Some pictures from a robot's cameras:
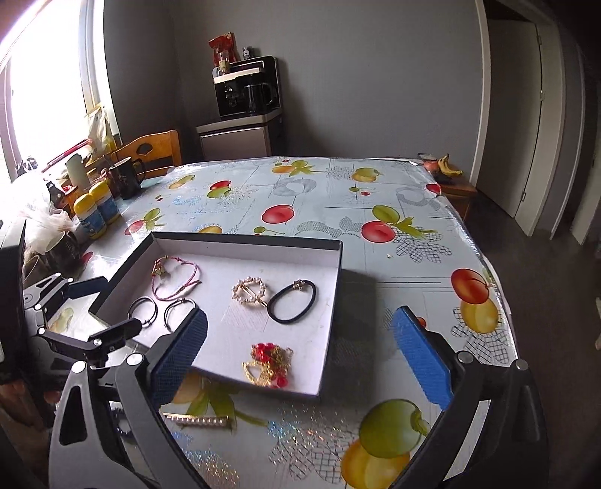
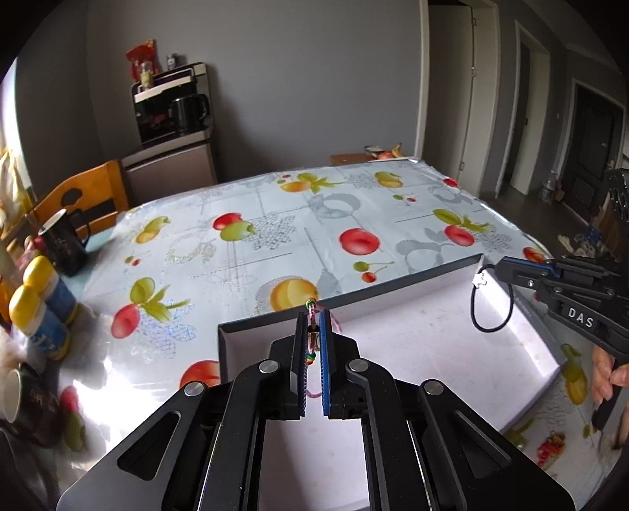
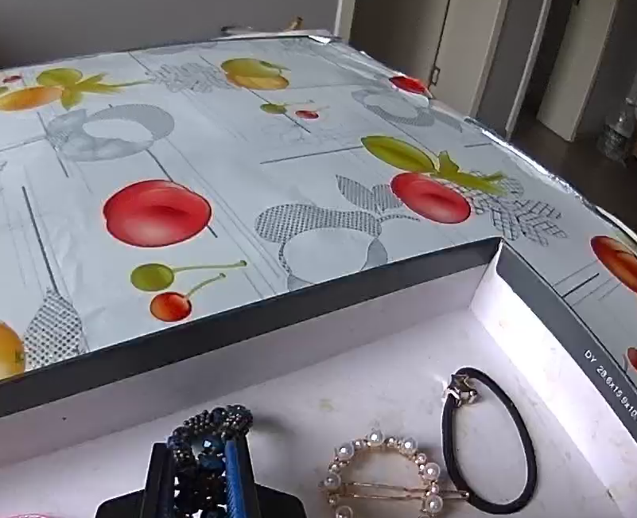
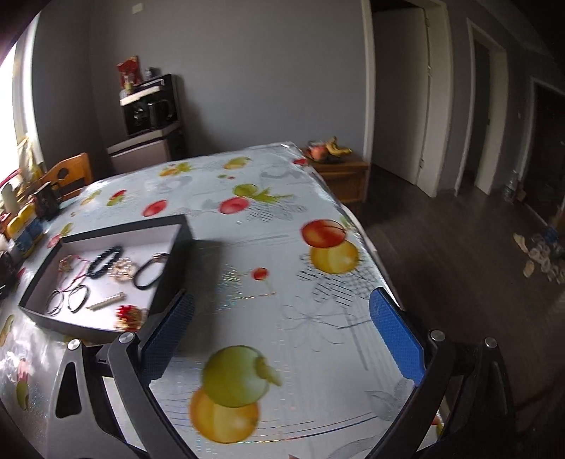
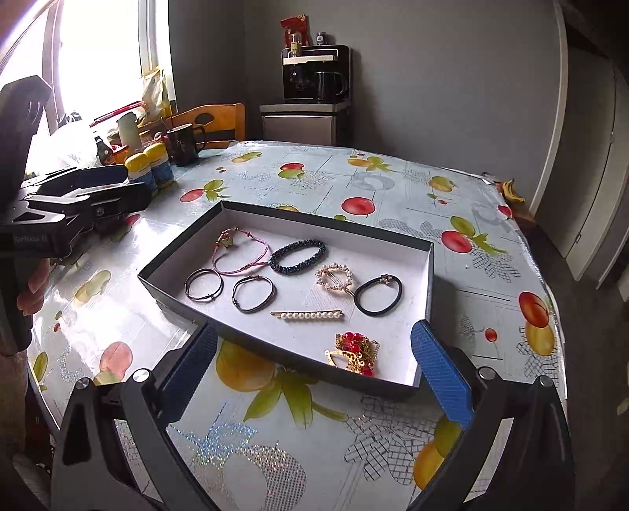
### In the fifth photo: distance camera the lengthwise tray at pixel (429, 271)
23 centimeters.

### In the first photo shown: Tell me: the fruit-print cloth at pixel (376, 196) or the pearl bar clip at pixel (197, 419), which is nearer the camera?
The pearl bar clip.

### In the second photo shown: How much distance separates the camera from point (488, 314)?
22 centimeters.

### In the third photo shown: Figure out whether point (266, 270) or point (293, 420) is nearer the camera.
Point (293, 420).

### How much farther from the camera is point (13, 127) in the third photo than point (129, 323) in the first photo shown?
14 centimeters.

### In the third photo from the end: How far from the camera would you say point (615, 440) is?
16 centimeters.

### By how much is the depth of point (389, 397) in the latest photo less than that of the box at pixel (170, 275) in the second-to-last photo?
3 centimeters.

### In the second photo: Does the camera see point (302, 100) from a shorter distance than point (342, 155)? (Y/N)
Y.

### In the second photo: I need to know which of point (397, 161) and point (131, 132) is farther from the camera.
Point (131, 132).

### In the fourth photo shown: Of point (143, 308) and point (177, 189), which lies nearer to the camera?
Point (143, 308).

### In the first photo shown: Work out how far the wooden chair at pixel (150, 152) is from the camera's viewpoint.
73 centimeters.

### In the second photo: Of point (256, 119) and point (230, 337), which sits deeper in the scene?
Point (256, 119).

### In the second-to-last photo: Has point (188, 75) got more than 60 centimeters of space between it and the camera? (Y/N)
Y.

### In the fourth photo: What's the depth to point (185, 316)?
10 centimeters.

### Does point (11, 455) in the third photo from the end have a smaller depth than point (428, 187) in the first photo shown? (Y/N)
Y.

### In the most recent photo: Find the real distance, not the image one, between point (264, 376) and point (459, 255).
28 centimeters.

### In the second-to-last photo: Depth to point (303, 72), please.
111 centimeters.

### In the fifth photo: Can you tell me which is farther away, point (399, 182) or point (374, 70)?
Point (374, 70).

